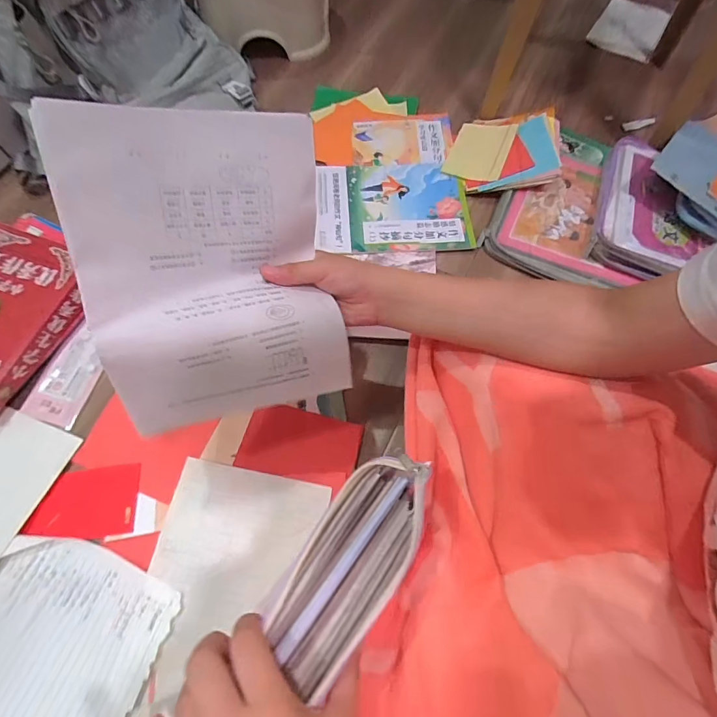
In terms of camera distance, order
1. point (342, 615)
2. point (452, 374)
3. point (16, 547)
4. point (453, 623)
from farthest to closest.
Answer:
1. point (16, 547)
2. point (452, 374)
3. point (453, 623)
4. point (342, 615)

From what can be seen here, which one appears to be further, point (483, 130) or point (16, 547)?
point (483, 130)

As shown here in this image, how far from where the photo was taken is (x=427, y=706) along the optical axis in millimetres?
308

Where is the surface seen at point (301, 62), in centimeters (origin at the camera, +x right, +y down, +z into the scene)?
(-12.2, -63.7, 84.4)

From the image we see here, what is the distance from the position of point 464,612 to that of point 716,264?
0.32 m

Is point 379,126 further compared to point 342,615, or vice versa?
point 379,126

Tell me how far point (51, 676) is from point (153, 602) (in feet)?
0.39

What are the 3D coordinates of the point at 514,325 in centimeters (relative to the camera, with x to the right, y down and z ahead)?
(14.4, -3.1, 37.1)

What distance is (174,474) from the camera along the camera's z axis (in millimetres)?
508

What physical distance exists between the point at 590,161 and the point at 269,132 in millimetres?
627

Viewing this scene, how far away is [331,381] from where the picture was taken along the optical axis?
0.40 meters

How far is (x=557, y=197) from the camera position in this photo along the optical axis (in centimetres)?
63.4

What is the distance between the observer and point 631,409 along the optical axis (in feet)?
1.19

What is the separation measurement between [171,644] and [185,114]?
504 mm

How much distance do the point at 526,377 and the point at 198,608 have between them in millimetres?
418

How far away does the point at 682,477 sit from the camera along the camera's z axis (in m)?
0.34

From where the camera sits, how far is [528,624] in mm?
353

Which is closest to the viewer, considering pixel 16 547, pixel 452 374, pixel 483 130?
pixel 452 374

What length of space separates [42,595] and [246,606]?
0.754 ft

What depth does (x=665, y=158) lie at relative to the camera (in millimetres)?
583

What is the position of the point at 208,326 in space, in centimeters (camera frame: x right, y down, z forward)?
(-12.2, -2.7, 33.2)

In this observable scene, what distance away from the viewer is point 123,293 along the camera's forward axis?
311 millimetres

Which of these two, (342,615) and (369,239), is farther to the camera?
(369,239)
